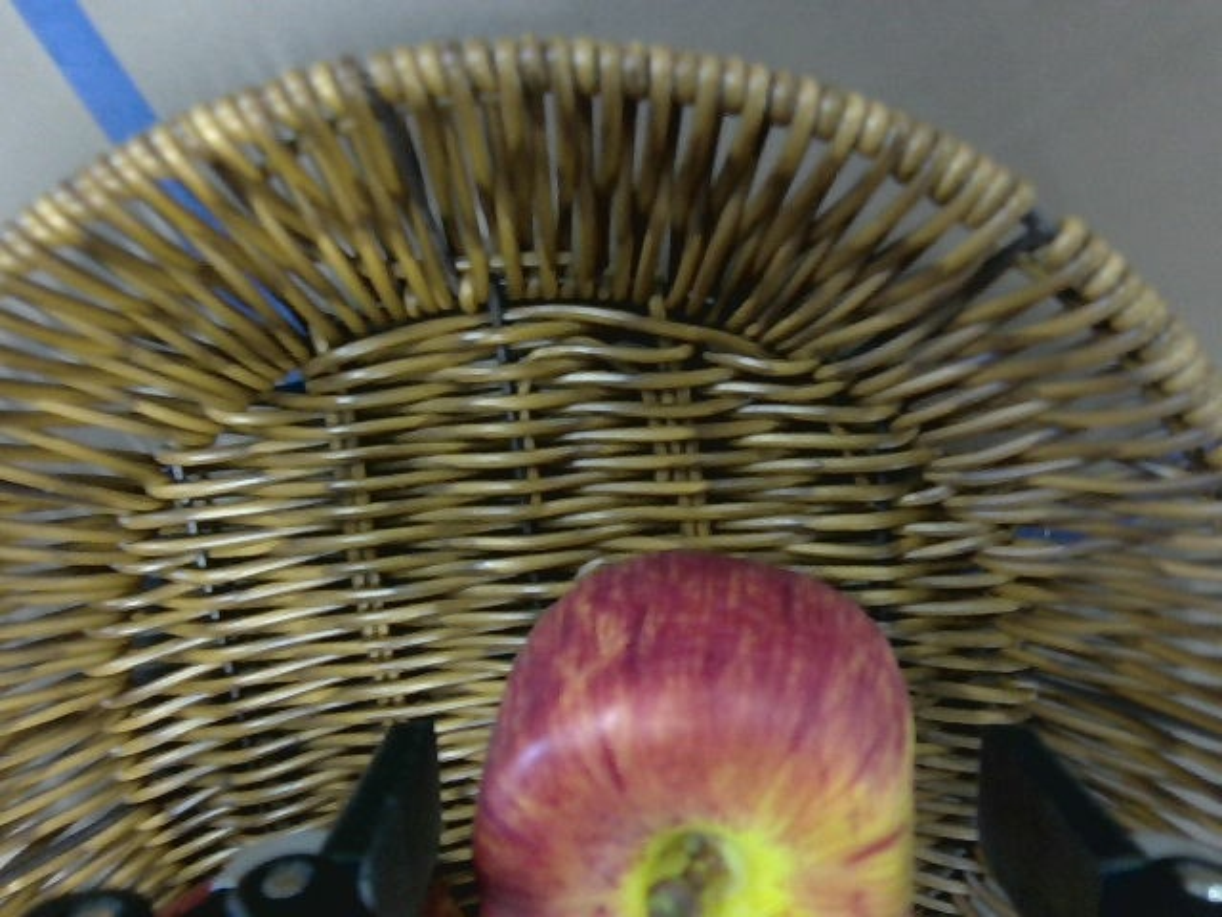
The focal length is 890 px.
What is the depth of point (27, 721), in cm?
18.2
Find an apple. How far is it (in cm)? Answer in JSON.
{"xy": [701, 746], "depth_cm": 12.2}
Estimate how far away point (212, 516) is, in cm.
18.1
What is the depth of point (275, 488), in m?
0.180
